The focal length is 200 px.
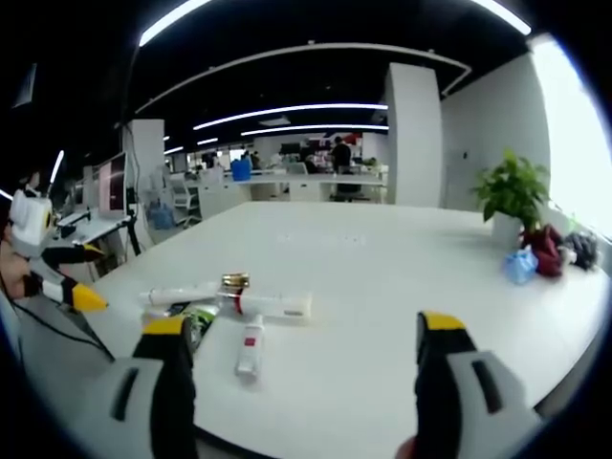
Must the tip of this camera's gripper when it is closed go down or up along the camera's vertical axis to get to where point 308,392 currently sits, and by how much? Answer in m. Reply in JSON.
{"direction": "down", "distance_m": 0.143}

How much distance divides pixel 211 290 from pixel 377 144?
19.644 ft

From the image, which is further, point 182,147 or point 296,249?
point 182,147

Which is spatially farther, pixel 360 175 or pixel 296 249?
pixel 360 175

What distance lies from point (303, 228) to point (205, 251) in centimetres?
37.3

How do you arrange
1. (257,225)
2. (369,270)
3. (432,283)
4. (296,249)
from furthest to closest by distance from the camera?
(257,225), (296,249), (369,270), (432,283)

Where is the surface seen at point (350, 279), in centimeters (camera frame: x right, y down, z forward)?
(10.3, 11.3, 42.4)

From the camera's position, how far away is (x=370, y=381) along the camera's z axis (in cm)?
18.8

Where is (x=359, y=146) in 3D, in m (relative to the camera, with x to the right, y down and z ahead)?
(1.617, -2.388, 5.359)

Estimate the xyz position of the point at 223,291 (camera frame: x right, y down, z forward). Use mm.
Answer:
(-166, 130, 375)

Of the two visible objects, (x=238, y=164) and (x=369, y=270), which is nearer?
(x=369, y=270)

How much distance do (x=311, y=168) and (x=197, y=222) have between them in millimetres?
2513

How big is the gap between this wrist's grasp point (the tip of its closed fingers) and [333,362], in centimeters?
16.3

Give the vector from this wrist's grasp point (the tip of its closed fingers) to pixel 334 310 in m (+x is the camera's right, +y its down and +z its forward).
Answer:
(0.043, 0.090, 0.203)

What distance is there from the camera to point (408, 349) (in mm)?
225

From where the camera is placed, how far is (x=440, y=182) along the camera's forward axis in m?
2.311

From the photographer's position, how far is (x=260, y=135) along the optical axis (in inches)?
211.91

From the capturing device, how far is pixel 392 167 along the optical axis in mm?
2633

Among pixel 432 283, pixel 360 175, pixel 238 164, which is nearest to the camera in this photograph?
pixel 432 283

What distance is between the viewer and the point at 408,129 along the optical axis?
2.168m

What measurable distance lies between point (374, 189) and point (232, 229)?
3193mm

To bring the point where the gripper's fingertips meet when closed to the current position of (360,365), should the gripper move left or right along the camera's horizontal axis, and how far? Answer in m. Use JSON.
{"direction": "right", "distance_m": 0.064}

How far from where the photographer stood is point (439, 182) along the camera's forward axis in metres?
2.316

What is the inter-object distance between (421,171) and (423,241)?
2.283 meters

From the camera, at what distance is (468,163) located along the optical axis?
2.075 meters

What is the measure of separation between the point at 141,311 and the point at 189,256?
0.267m

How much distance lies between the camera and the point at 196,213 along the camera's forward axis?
3287 mm
